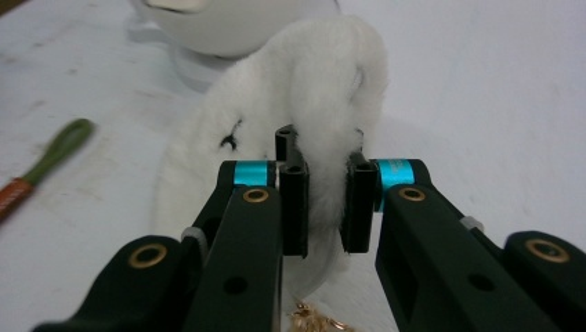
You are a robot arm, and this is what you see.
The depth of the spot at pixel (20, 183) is 198mm.
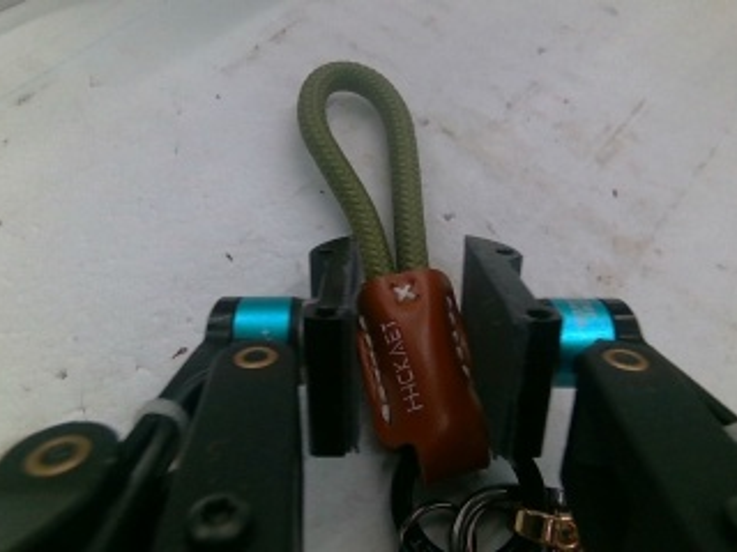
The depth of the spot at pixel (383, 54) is 150mm.
